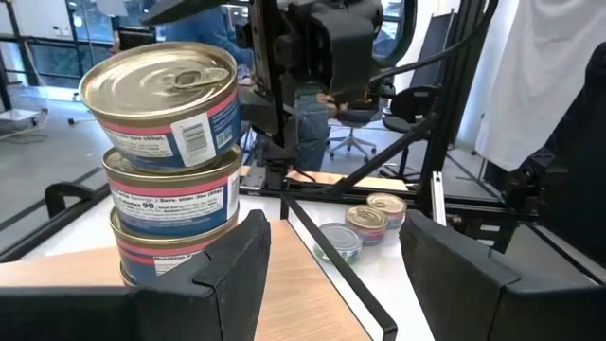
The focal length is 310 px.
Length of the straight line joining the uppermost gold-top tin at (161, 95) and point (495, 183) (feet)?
12.6 ft
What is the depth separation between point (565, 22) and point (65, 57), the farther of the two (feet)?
5.8 ft
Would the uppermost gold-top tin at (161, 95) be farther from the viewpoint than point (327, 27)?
no
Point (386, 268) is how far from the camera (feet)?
1.8 ft
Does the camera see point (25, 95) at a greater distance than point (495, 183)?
yes
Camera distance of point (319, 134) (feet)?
5.8 ft
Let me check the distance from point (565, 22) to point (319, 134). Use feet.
7.6 ft
